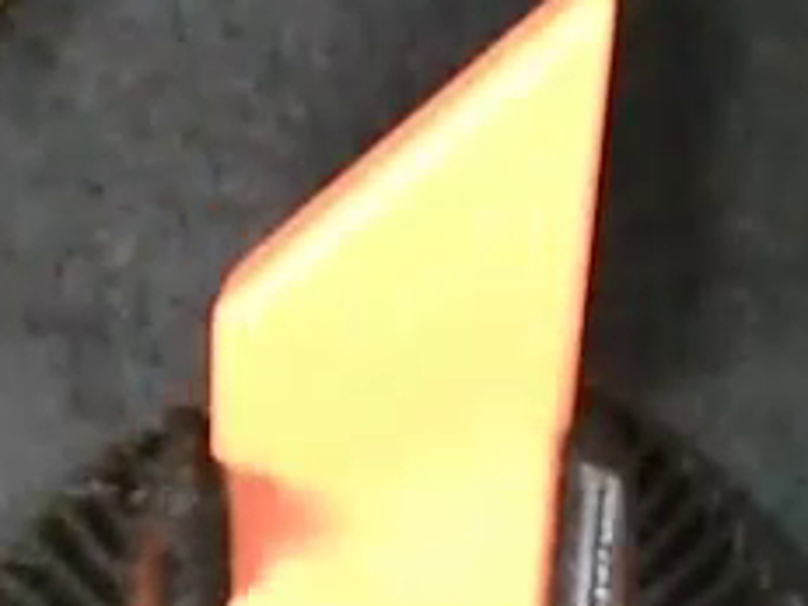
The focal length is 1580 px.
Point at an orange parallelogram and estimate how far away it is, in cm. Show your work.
Pixel: (421, 338)
Edges: (213, 393), (567, 432)
Span in the image = √((567 - 213)² + (432 - 393)²) = 356 px
Real span ≈ 2.8 cm
Depth = focal length × real span / span in the image = 1580 × 2.8 / 356 = 12.4 cm
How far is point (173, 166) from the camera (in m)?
0.13
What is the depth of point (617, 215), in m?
0.13
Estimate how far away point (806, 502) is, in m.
0.14
